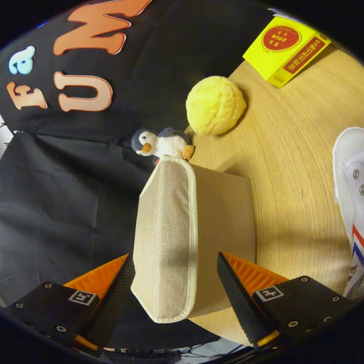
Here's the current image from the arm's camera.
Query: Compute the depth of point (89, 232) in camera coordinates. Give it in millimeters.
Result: 807
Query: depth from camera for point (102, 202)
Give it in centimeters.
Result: 90
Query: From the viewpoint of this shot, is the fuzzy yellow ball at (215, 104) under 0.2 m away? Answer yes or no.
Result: no
